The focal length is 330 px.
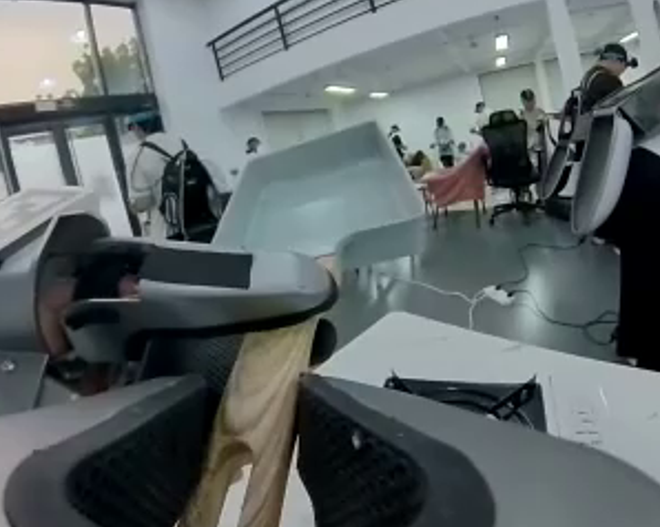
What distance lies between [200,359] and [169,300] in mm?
29

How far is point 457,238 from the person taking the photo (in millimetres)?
3514

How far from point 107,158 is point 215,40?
2.885 metres

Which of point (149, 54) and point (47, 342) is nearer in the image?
point (47, 342)

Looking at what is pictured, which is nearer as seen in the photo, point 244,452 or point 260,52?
point 244,452

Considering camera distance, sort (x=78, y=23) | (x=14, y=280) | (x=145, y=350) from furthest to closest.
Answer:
1. (x=78, y=23)
2. (x=145, y=350)
3. (x=14, y=280)

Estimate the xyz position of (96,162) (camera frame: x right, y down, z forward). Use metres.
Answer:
(-3.262, -1.387, 3.814)

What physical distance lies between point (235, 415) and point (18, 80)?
5.245 meters

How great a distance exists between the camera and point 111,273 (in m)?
0.130

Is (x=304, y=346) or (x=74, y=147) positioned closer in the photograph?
(x=304, y=346)

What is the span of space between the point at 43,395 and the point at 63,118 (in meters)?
5.095

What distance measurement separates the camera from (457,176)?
3496 millimetres

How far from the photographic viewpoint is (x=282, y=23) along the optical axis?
4301 mm

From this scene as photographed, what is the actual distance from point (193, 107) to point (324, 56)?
7.594 ft

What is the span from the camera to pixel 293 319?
0.127 meters

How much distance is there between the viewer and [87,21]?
337.8 cm

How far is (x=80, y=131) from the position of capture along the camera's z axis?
3574mm

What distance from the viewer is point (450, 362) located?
63.6 centimetres

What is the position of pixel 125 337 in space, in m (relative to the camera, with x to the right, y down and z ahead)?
(-0.083, 0.034, 0.122)

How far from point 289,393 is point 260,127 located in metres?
6.609

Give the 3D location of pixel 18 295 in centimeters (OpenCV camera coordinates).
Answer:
(-11.5, 1.6, 9.3)

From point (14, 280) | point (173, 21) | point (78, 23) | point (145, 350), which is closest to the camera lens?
point (14, 280)

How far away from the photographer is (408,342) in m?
0.721
